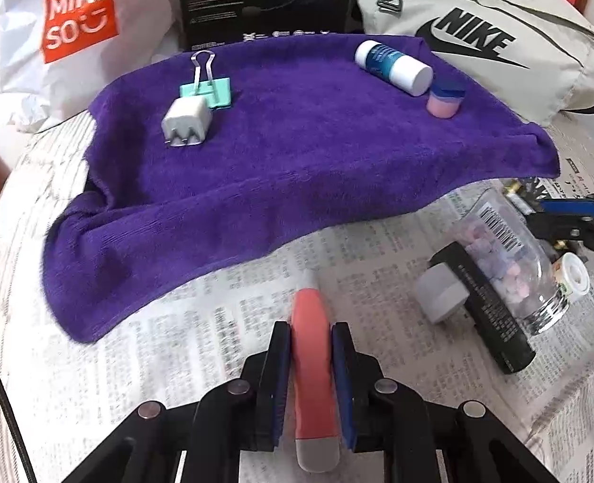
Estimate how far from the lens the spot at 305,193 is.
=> Around 0.132 m.
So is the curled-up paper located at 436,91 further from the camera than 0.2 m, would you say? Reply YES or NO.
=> I don't see any curled-up paper in this image.
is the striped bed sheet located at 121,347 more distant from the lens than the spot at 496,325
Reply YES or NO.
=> This image doesn't seem to have a striped bed sheet in it.
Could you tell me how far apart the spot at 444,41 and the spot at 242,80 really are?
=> The distance is about 0.243 m.
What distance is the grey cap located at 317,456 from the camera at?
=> The grey cap located at 317,456 sits about 0.087 m away.
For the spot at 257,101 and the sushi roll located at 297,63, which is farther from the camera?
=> I'd need a view that shows the sushi roll, and this one doesn't.
